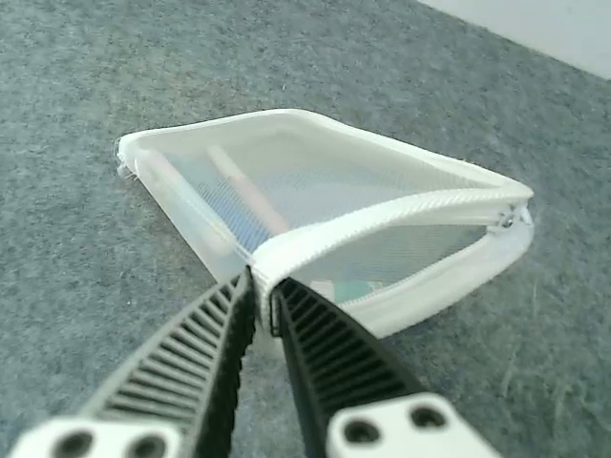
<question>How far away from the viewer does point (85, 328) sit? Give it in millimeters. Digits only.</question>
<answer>259</answer>
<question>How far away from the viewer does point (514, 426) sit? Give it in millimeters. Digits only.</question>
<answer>265</answer>
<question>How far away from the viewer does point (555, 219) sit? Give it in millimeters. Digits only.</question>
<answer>342</answer>
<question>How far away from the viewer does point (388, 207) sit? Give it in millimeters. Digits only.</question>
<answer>158</answer>
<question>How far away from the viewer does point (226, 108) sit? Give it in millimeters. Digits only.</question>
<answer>333</answer>
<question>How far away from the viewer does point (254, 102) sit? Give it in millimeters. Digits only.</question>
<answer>339</answer>
